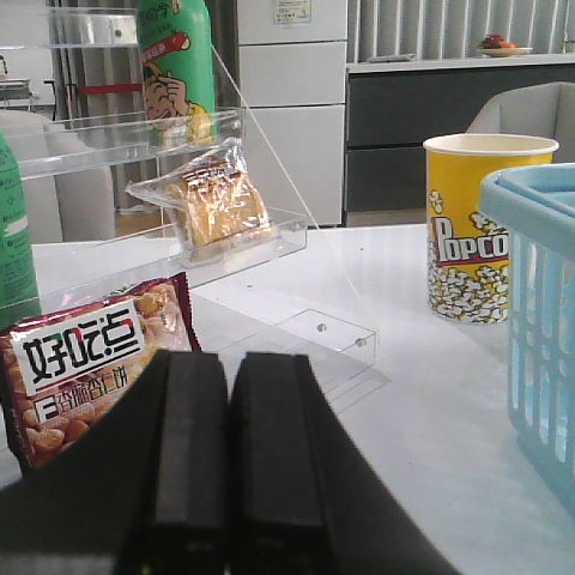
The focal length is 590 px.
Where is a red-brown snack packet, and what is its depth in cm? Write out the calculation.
Location: (59, 368)
Edge pixels: (2, 403), (194, 337)
Size in the image = sqrt((194 - 2)**2 + (403 - 337)**2) = 203 px
Physical size ~ 13.0 cm
Distance from the camera = focal length * physical size / size in the image = 590 * 13.0 / 203 = 37.8 cm
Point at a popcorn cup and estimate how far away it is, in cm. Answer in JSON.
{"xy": [466, 242], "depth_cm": 57.0}
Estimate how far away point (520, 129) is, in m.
1.717
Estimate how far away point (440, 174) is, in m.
0.565
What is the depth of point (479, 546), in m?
0.334
